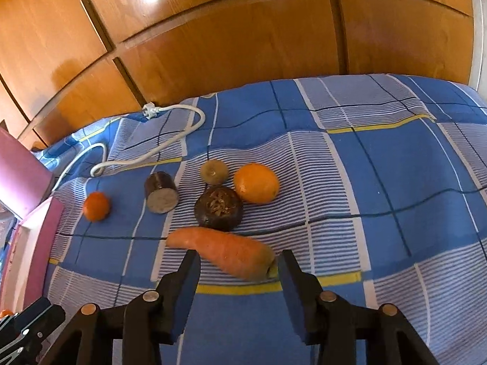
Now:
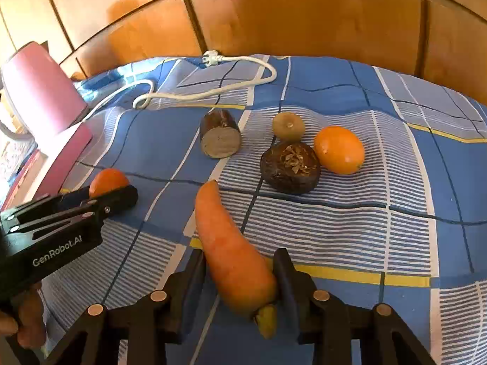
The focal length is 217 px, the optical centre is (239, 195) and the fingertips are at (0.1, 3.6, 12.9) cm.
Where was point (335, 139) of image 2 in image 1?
[250, 176]
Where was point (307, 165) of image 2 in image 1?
[228, 205]
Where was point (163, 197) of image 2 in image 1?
[131, 254]
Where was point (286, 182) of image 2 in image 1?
[215, 224]
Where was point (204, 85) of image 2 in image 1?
[146, 144]
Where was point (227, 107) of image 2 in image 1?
[166, 162]
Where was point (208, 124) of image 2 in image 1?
[148, 189]
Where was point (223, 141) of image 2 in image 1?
[164, 199]
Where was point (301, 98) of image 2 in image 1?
[226, 138]
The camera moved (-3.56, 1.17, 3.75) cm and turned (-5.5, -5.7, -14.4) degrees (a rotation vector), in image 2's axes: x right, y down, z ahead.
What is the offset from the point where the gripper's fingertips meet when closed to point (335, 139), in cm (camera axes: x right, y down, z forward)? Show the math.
In image 1: (250, 176)
Lens distortion: too large to triangulate
Estimated depth ≈ 13.4 cm
Right of the camera ≈ 6.6 cm
Down from the camera ≈ -3.8 cm
Offset = (right, down, depth) - fingertips = (6.6, -3.8, 13.4) - (0.1, 3.6, 12.9) = (6.5, -7.4, 0.5) cm
Between the fingers? no
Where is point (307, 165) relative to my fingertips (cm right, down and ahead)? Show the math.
In image 1: (228, 205)
Lens distortion: small
Without the rotation = (228, 205) rotated by (5.5, 5.7, 14.4) degrees = (250, 184)
Shift in x = 250 - 307 = -57 px
Pixels from centre = 250 - 239 = 11 px
Depth = (focal length * move right - pixels from centre * move ahead) / shift = (217 * (-3.56) - 11 * 3.75) / (-57) = (-772.52 - 41.25) / (-57) = -813.77 / (-57) = 14.3 cm
Right of the camera ≈ 4.7 cm
Down from the camera ≈ -2.1 cm
Offset = (right, down, depth) - fingertips = (4.7, -2.1, 14.3) - (0.1, 3.6, 12.9) = (4.6, -5.7, 1.4) cm
Between the fingers? no
